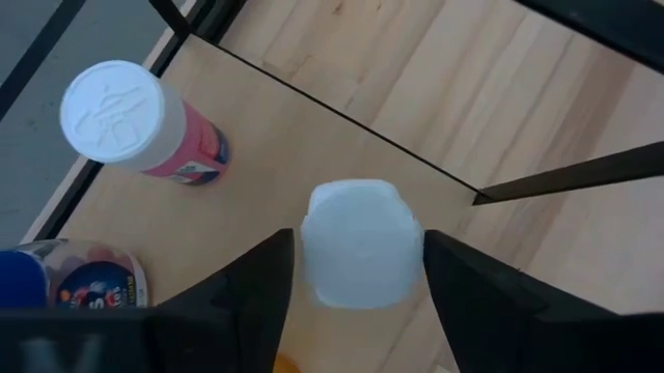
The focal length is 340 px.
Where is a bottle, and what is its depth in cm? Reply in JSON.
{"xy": [135, 128], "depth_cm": 11.7}
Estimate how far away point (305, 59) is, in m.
0.25
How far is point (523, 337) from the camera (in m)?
0.06
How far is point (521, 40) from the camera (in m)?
0.25
